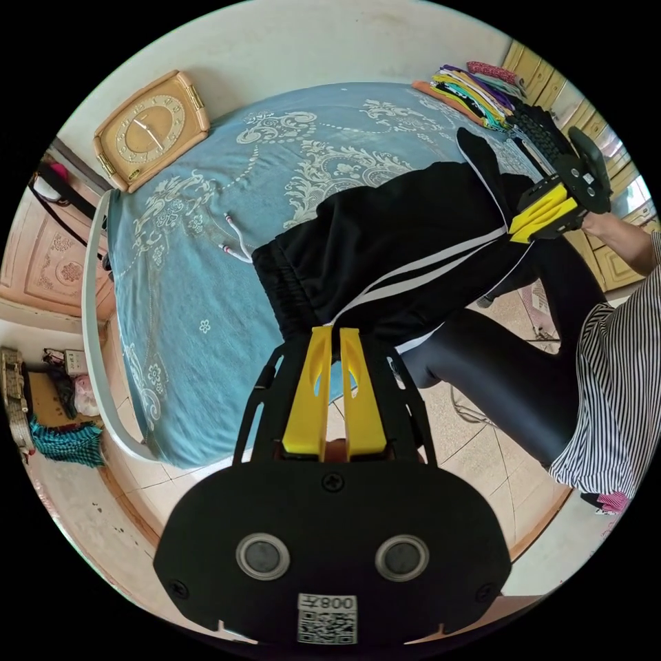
pixel 287,285 z-depth (centimeters):
28.2
pixel 223,255 z-depth (centimeters):
34.6
pixel 424,479 z-depth (centimeters):
4.6
